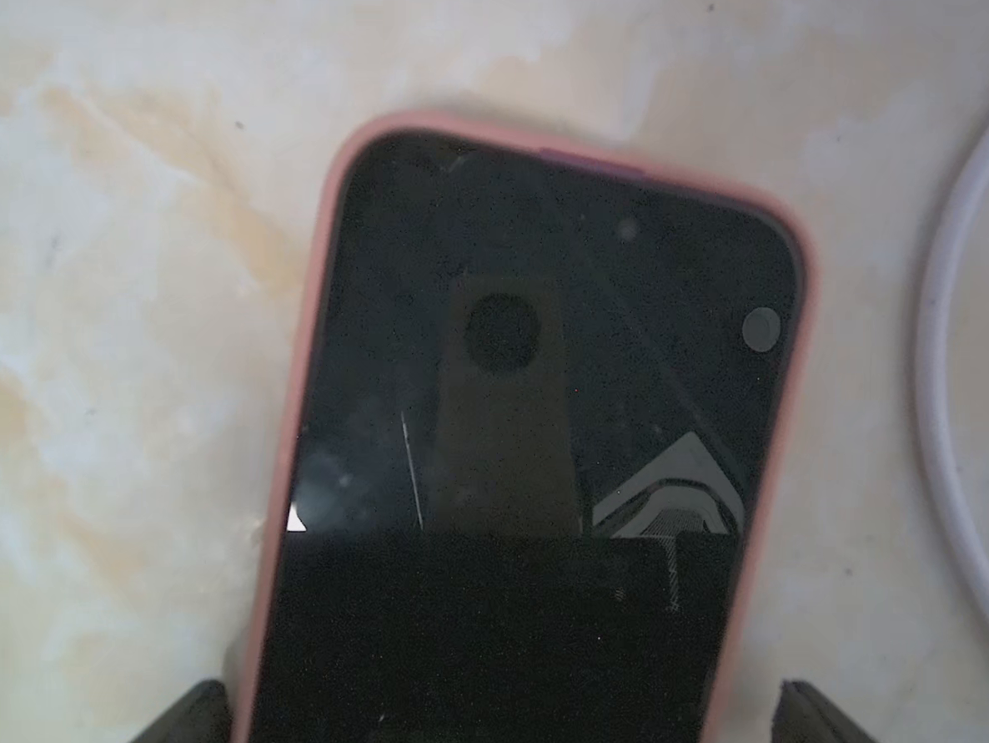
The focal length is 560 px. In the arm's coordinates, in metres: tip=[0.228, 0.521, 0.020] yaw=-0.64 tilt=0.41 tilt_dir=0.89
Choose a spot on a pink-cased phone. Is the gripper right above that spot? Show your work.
Pink-cased phone: pixel (596, 160)
Spot straight below the gripper: (510, 688)
Gap right in the picture: about 0.012 m
Gap up in the picture: about 0.080 m
Picture right, in the arm's axes = (cos(yaw), sin(yaw)) = (cos(-0.64), sin(-0.64)) = (0.802, -0.597)
Picture up, in the arm's axes = (-sin(yaw), cos(yaw)) = (0.597, 0.802)
Move = gap right * picture right + gap up * picture up = 0.012 * (0.802, -0.597) + 0.080 * (0.597, 0.802) = (0.057, 0.057) m
New position = tip + move = (0.228, 0.521) + (0.057, 0.057) = (0.285, 0.578) m
Length of the move = sqrt(0.057^2 + 0.057^2) = 0.081 m
Lined up (within 0.02 m)? 0.081 >= 0.02, so no
